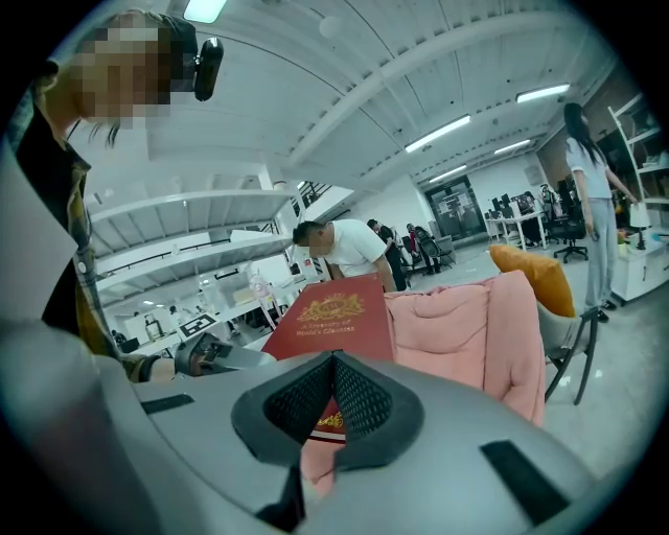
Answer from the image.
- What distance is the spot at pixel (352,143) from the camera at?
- The depth of the spot at pixel (352,143) is 2.270m.
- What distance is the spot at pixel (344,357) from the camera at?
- The depth of the spot at pixel (344,357) is 0.094m.
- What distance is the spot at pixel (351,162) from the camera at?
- The depth of the spot at pixel (351,162) is 2.868m.
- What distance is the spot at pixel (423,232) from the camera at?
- The depth of the spot at pixel (423,232) is 3.453m.
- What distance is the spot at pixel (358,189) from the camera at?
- The depth of the spot at pixel (358,189) is 3.700m.
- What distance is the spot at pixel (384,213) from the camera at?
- The depth of the spot at pixel (384,213) is 4.486m.
